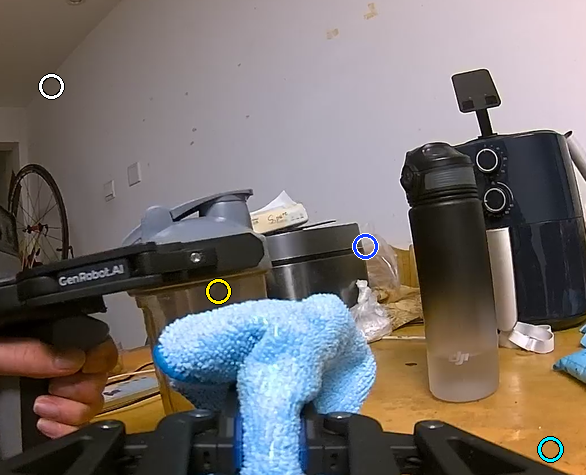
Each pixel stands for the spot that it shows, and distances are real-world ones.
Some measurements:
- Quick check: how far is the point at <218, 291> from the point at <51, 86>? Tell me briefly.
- They're about 109.4in apart.
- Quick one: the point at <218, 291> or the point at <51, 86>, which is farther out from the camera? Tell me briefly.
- Farther: the point at <51, 86>
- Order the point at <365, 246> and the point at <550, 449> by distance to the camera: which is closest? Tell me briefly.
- The point at <550, 449> is closest.
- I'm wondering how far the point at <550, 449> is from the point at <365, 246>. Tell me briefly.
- It's about 26.9in.
